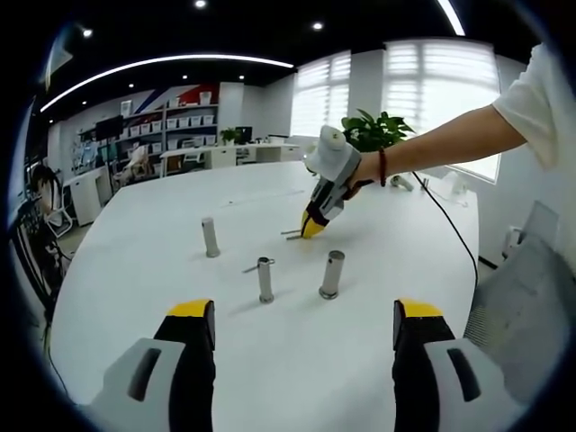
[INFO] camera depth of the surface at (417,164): 24.0 cm
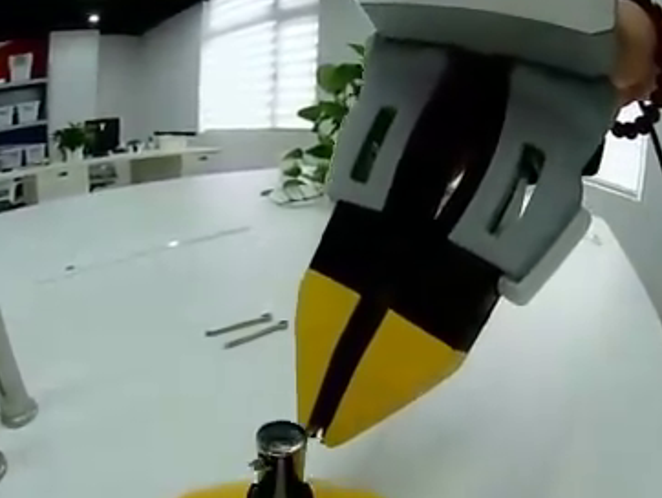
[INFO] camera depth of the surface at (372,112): 11.4 cm
